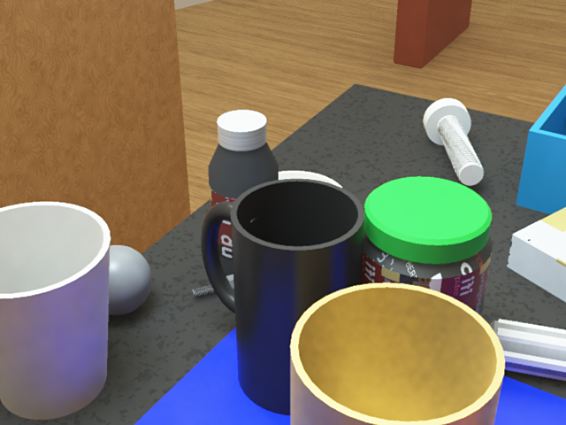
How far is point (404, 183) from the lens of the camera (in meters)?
0.430

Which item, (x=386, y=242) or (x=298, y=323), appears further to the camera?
(x=386, y=242)

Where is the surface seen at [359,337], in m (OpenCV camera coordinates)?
(0.036, 0.058, 0.374)

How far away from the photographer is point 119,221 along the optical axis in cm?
90.2

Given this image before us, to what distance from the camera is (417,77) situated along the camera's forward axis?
2.748 m

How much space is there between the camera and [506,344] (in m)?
0.441

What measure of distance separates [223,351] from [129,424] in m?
0.072

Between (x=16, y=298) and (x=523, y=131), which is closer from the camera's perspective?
(x=16, y=298)

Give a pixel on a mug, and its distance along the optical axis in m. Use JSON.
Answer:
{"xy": [281, 271], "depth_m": 0.376}

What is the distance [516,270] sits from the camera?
20.95 inches

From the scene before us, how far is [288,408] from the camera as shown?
423 mm

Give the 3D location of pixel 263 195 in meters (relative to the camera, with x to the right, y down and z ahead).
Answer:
(-0.010, -0.009, 0.420)

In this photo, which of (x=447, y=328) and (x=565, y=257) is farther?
(x=565, y=257)

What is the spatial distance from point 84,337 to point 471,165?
326 mm

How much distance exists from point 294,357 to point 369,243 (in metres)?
0.107

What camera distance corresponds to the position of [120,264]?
47.5 centimetres

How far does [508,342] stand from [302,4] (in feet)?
10.236

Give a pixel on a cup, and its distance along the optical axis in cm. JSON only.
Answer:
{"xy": [56, 317], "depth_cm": 38.3}

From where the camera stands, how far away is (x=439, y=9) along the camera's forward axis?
2.802 m
